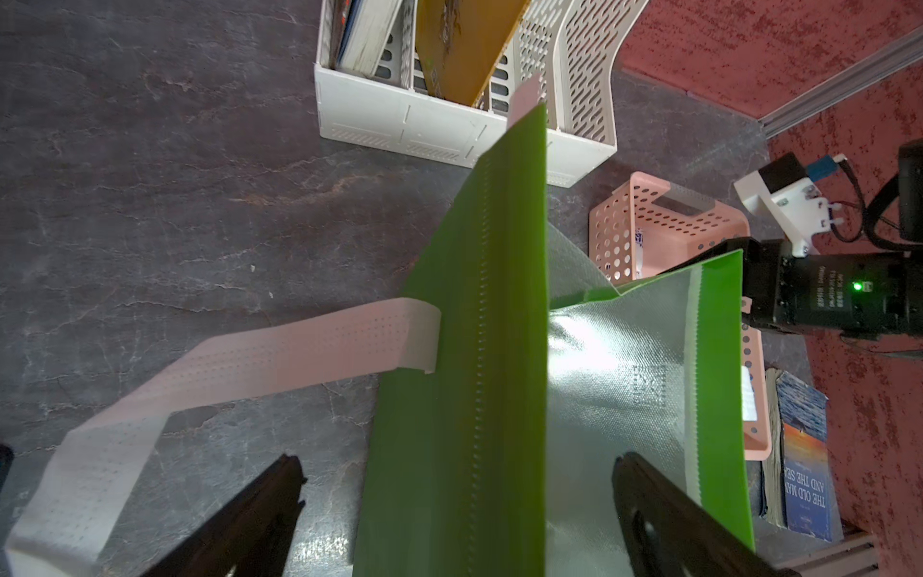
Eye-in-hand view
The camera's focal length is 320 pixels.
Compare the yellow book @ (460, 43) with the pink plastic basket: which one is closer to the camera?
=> the yellow book
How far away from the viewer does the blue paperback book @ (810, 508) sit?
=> ~48.1 centimetres
